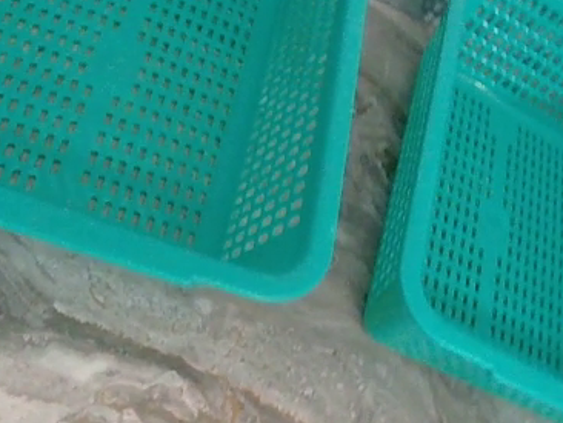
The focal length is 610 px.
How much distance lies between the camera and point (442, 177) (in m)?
0.49

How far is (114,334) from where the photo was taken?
335mm

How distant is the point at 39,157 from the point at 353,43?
0.20 m

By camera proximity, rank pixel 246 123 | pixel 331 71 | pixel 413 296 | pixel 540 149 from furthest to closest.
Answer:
pixel 540 149
pixel 246 123
pixel 331 71
pixel 413 296

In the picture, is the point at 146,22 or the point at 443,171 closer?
the point at 146,22

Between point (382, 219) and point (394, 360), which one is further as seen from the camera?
point (382, 219)

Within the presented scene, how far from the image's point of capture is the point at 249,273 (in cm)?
26.5

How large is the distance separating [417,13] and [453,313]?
29.0 centimetres

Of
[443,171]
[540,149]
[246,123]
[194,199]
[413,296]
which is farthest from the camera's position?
[540,149]

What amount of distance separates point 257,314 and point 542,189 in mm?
306

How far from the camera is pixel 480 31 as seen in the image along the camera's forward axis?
52.9cm

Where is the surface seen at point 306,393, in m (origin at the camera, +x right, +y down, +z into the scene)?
(0.015, 0.112, 0.367)

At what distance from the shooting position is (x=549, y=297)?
482 mm

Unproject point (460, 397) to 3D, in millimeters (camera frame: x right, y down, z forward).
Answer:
(123, 128, 410)

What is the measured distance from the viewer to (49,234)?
0.24 m

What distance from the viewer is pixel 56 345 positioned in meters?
0.32

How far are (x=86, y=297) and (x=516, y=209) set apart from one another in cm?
35.7

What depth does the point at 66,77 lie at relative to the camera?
38.9 cm

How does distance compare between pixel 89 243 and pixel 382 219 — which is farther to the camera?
pixel 382 219

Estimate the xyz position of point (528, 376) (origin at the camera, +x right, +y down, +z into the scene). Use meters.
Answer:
(0.128, 0.085, 0.308)

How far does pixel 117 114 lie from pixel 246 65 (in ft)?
0.37

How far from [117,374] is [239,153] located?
0.551 ft

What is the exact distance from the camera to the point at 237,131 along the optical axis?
0.43 metres
